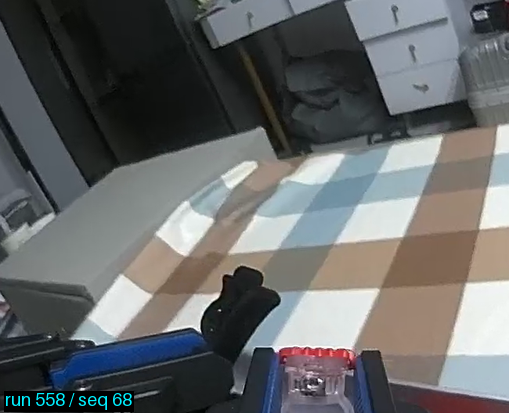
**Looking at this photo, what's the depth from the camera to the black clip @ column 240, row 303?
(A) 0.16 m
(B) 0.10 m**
A

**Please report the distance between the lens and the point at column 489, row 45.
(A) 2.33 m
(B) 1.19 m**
B

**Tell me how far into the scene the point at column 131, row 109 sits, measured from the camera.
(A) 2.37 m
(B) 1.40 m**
A

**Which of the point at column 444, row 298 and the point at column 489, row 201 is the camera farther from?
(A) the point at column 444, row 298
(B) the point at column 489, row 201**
B

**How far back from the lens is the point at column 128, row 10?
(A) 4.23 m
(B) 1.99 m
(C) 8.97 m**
B

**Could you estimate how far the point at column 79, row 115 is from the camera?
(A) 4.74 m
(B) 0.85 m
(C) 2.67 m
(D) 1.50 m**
C

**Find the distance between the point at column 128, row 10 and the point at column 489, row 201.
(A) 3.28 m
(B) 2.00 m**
B

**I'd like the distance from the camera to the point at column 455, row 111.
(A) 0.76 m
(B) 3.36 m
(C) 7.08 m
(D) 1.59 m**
D

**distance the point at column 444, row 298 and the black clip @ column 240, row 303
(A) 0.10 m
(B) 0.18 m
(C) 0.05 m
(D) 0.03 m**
B

